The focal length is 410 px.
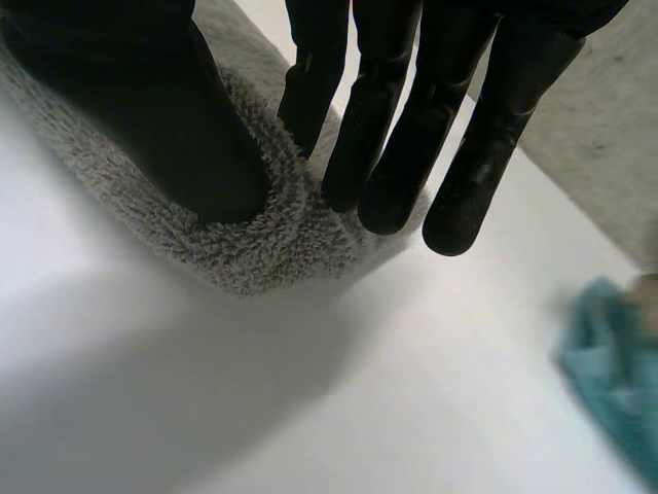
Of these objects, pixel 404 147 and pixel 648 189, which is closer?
pixel 404 147

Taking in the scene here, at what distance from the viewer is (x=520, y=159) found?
59.4 centimetres

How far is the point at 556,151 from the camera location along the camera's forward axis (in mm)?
625

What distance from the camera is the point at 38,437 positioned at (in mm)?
113

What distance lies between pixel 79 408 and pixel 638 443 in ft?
0.99

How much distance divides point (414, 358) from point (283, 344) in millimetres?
75

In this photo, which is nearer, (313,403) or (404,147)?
(404,147)

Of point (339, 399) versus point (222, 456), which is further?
point (339, 399)

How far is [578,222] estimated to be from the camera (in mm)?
557

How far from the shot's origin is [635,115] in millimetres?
554

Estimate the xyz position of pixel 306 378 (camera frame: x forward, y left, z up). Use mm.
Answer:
(168, 8, -56)

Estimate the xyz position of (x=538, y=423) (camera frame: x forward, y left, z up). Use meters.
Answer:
(0.229, -0.121, -0.102)

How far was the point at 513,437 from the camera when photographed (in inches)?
8.32

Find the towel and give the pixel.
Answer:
(268, 248)

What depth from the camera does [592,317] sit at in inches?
12.31

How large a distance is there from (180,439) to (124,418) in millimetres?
19

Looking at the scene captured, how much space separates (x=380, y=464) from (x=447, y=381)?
2.63 inches

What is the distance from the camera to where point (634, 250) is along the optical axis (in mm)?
584
